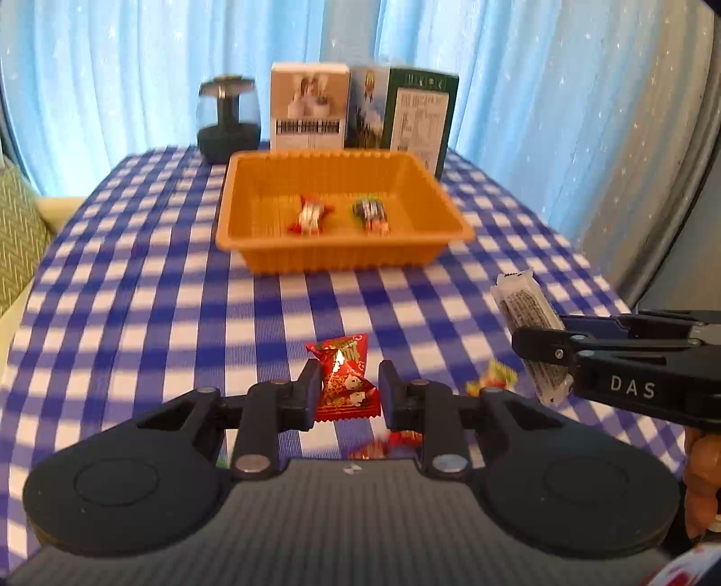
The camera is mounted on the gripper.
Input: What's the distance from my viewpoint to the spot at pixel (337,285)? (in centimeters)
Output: 36
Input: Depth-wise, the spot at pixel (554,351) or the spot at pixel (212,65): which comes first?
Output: spot at pixel (554,351)
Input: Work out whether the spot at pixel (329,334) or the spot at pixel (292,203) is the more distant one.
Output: spot at pixel (292,203)
